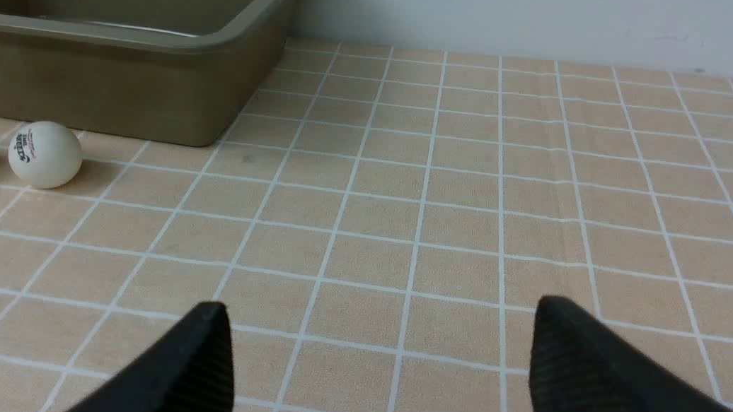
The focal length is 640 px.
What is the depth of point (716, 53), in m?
0.55
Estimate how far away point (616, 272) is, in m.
0.35
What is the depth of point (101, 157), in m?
0.42
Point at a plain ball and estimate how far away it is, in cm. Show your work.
Pixel: (45, 147)
Endpoints: (45, 121), (45, 188)
Apparent size = 188 − 121 = 67 px
Actual size ≈ 3.9 cm
Depth = focal length × actual size ÷ apparent size = 640 × 3.9 ÷ 67 = 37.3 cm
